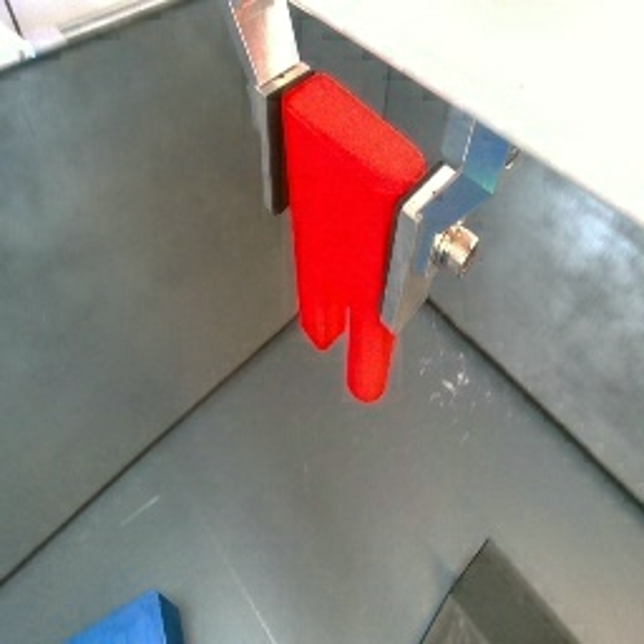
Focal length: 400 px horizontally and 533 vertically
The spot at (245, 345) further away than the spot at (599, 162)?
yes
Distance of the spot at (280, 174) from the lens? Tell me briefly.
About 0.148 m from the camera.
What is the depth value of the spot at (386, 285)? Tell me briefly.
Its depth is about 0.132 m.
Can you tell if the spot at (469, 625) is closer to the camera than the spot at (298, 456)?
yes
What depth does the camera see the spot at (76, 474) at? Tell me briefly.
About 0.276 m from the camera.
